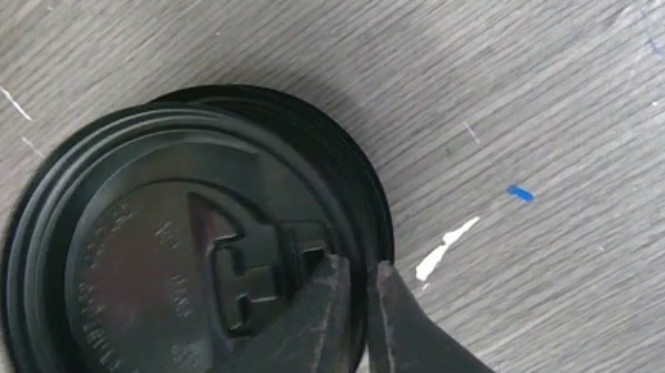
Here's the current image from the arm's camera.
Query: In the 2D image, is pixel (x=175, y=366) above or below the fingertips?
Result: Below
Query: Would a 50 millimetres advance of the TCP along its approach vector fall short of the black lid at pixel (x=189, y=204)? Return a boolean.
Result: False
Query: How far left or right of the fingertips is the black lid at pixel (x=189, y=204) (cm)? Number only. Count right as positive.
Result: -4.3
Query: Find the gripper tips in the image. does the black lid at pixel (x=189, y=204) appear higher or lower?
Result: Higher
